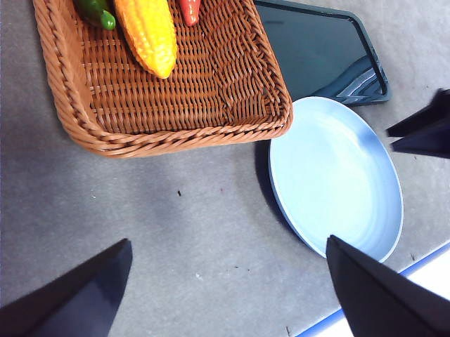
**To blur out the green veg for privacy, which half of the image should I blur, right or left?**
Left.

**If this photo were flipped horizontally, would the green veg appear on the right or left side of the gripper?**
Right.

